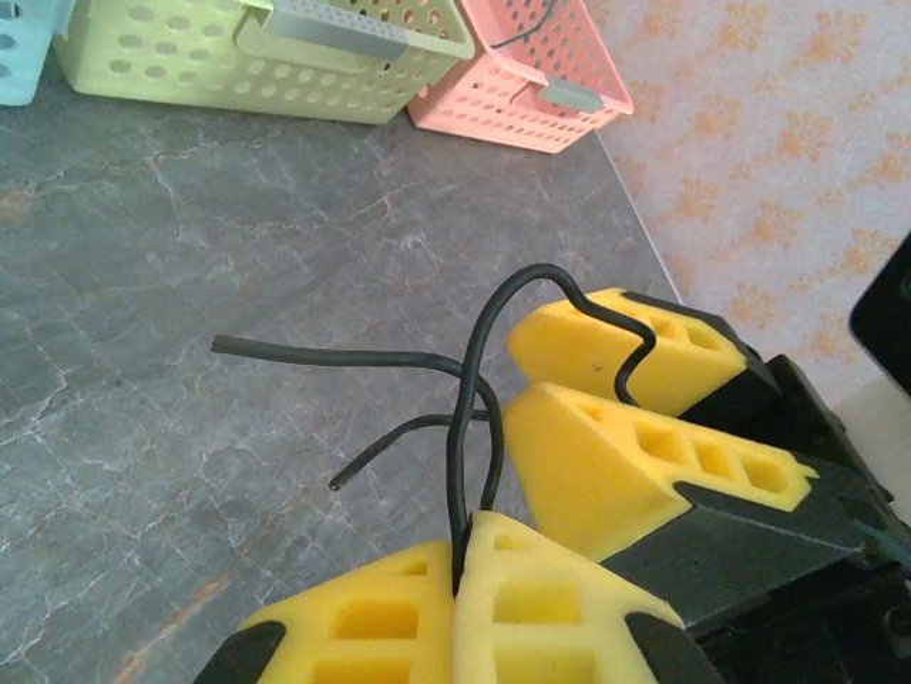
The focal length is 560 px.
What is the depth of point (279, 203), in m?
0.30
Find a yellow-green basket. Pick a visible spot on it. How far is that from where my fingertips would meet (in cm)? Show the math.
Where the fingertips would meet: pixel (455, 550), depth ≈ 9.4 cm
Yellow-green basket: pixel (346, 60), depth ≈ 29.1 cm
Forward = object depth − fingertip depth = 29.1 − 9.4 = 19.7 cm
Right of the fingertips ≈ -5.5 cm
Down from the fingertips ≈ -18.2 cm
Straight-line distance = √(forward² + right² + down²) = √(19.7² + (-5.5)² + (-18.2)²) = 27.4 cm
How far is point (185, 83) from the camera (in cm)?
26.3
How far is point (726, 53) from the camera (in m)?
0.63
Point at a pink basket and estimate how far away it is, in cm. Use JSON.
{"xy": [535, 91], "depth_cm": 39.4}
